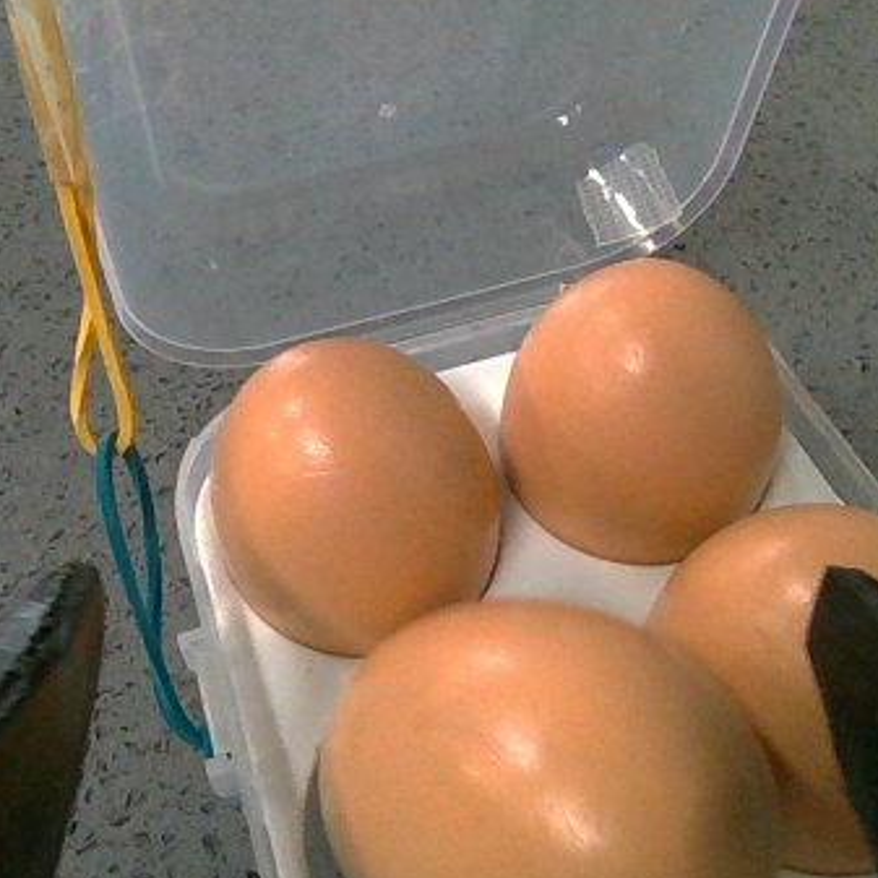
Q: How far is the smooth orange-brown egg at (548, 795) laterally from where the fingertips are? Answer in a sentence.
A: The lateral offset of the smooth orange-brown egg at (548, 795) from the gripper fingertips is 11 mm to the right.
